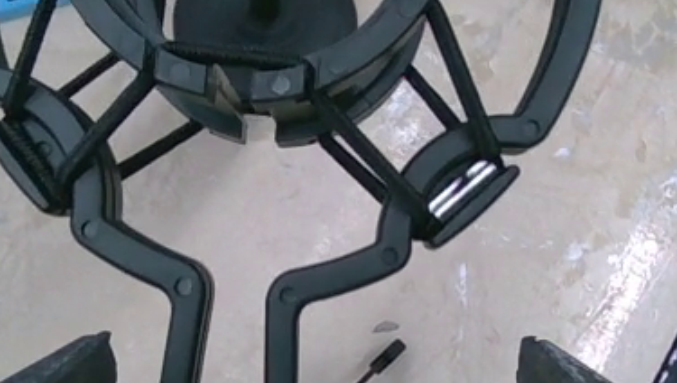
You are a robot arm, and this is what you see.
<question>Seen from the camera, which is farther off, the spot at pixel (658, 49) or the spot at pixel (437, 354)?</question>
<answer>spot at pixel (658, 49)</answer>
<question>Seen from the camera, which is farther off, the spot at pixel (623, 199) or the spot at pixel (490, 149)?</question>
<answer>spot at pixel (623, 199)</answer>
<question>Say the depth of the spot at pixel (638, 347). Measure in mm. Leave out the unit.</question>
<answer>428</answer>
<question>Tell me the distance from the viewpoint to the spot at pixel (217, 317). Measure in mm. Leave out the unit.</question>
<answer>422</answer>
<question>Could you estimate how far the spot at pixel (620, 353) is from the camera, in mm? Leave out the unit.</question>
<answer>426</answer>
